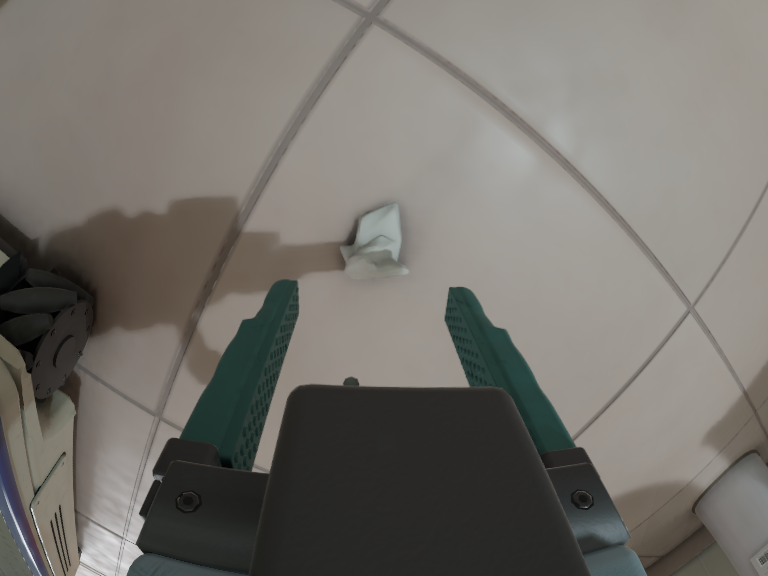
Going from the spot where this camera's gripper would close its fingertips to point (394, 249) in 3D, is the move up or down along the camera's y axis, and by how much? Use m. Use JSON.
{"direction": "up", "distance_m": 0.029}

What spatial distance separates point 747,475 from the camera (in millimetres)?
398

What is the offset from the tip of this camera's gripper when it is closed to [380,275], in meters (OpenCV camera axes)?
(0.003, -0.013, 0.055)

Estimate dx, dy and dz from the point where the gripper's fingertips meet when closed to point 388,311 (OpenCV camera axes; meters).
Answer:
(0.008, 0.011, 0.099)

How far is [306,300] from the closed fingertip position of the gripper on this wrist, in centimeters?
10.5

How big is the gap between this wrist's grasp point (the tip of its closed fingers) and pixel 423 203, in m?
0.095

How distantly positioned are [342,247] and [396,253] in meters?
0.035

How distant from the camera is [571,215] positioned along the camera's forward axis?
0.243m

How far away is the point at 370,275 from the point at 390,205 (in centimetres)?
4.6

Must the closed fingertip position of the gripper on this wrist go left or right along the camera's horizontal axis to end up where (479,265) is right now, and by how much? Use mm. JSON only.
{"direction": "right", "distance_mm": 71}

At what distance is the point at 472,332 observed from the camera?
0.130 meters

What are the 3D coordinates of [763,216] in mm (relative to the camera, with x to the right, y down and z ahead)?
(391, -74, 246)

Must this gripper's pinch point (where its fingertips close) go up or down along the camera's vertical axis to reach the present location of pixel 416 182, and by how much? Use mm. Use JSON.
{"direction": "up", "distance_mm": 72}

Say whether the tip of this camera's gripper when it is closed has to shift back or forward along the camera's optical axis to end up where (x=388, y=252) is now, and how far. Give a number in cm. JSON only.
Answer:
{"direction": "forward", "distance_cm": 5.6}

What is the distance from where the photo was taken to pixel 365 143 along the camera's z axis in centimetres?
22.0

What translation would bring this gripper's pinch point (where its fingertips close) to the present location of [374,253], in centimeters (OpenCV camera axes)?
(-0.1, -2.6, 5.2)

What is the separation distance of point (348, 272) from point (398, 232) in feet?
0.129

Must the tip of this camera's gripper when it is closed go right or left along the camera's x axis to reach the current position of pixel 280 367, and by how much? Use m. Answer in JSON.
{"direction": "left", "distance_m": 0.032}

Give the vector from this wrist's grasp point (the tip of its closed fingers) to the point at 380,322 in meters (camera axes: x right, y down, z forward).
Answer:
(0.002, 0.019, 0.102)

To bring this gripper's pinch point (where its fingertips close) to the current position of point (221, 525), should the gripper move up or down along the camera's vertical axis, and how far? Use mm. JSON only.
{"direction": "down", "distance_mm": 31}
